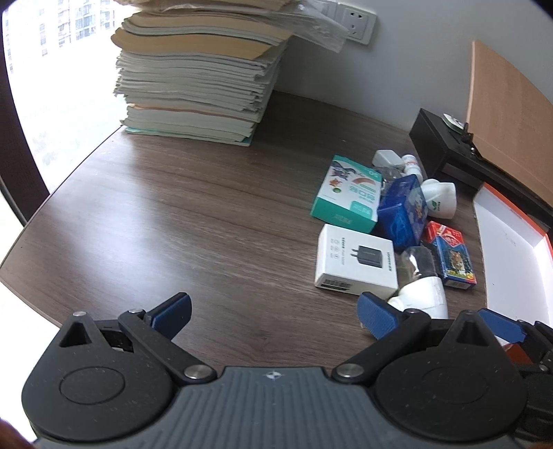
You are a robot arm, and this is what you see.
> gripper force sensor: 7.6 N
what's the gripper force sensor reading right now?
the gripper force sensor reads 7.6 N.
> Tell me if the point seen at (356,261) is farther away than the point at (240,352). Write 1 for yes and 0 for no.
1
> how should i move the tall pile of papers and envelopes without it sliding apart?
support it underneath with both hands
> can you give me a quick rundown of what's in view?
a dark wood-look table sits by a bright window, with a tall stack of papers and envelopes near the back. a cluster of small boxes and white items is on the right, next to a black box and an open white box with an orange rim. black gripper parts show along the bottom edge.
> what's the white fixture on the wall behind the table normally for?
plugging in electrical devices
